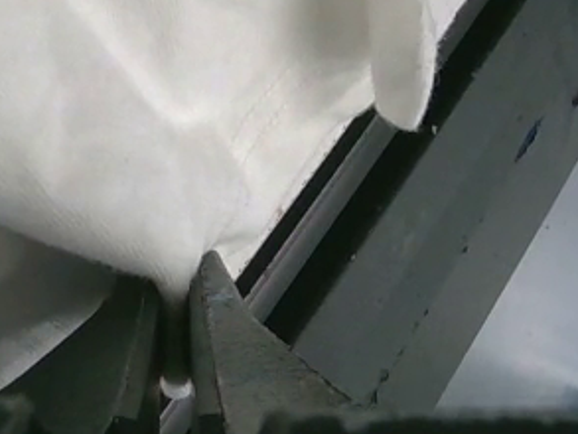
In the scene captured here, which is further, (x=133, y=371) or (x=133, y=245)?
(x=133, y=245)

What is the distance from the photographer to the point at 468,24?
0.251m

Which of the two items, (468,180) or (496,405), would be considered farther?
(496,405)

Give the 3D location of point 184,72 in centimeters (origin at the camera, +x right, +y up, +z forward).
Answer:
(-1.8, 2.5, 13.2)

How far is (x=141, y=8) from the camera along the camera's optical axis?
12.0 cm

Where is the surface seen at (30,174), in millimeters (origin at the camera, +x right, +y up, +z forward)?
(-38, 6, 109)

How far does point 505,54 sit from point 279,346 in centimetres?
19.3

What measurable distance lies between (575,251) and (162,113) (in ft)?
1.209

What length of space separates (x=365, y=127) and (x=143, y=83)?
0.322 ft

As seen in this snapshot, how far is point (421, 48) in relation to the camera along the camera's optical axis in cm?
14.4

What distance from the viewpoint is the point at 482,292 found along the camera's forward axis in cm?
32.9

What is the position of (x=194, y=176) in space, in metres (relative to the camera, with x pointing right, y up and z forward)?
(-0.017, 0.007, 0.136)

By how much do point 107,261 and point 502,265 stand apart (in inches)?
9.63

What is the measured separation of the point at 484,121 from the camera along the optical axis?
26.8 cm

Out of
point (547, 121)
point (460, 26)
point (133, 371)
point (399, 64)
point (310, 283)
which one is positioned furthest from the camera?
point (547, 121)

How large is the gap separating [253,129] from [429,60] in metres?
0.035

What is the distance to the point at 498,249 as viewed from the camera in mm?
326

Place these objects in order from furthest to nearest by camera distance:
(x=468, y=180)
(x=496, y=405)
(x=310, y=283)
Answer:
(x=496, y=405), (x=468, y=180), (x=310, y=283)

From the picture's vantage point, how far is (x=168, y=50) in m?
0.128

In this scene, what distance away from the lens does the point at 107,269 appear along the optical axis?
0.453ft

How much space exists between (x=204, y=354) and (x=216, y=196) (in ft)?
0.163

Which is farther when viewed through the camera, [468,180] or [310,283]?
[468,180]

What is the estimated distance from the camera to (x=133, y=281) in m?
0.121
